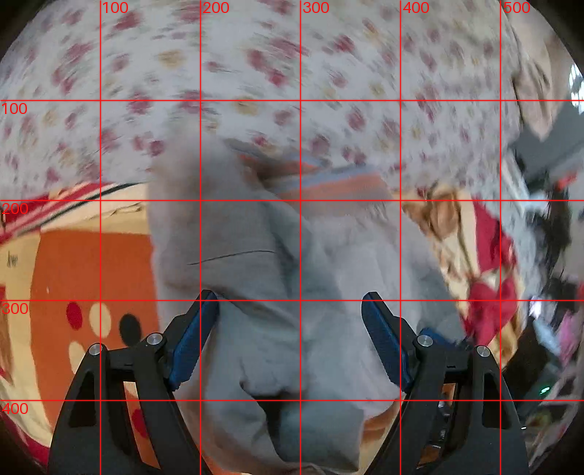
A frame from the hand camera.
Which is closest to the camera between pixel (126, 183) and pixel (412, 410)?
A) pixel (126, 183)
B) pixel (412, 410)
B
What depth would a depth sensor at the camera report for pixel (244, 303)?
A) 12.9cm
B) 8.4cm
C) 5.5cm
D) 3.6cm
A
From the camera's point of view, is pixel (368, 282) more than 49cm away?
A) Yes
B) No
B
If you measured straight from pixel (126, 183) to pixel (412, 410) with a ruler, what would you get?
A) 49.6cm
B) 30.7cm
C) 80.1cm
B
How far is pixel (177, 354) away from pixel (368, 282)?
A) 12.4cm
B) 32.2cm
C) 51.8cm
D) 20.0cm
D
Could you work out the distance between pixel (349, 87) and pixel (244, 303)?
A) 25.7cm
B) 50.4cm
A
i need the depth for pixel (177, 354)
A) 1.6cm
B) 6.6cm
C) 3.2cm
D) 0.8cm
B
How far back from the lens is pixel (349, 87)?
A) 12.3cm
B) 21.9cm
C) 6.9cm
B
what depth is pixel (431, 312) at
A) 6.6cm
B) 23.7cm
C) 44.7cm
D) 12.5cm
B
